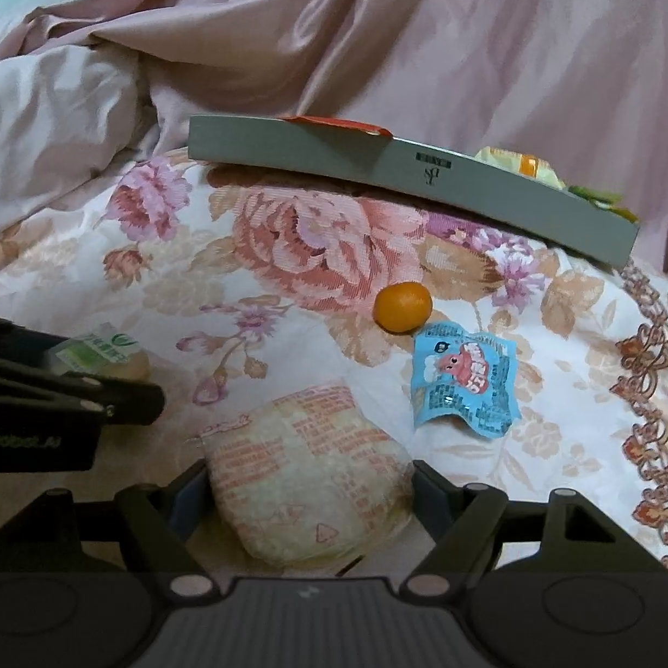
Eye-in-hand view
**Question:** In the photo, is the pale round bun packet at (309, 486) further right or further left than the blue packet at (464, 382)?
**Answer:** left

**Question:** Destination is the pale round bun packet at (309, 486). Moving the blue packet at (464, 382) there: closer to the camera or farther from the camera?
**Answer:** closer

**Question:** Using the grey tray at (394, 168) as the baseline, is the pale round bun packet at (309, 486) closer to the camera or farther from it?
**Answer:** closer

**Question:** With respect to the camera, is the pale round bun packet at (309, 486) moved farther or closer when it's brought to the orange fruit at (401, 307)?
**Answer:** farther

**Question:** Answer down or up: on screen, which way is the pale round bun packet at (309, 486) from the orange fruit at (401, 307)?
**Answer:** down

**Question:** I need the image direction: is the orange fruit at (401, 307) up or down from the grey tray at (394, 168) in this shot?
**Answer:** down

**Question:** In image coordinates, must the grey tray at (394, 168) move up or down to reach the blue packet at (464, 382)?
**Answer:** down

